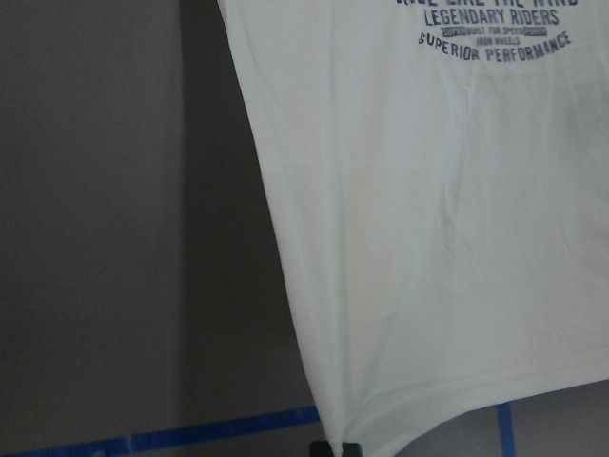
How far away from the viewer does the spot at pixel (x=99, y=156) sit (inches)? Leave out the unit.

9.9

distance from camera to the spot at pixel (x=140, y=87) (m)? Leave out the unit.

0.259

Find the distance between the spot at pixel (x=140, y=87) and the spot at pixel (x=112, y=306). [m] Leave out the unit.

0.127

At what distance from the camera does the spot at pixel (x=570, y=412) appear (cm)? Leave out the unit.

28.9

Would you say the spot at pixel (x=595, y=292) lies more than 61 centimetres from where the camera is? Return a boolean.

false

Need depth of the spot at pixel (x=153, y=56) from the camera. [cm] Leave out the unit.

26.3

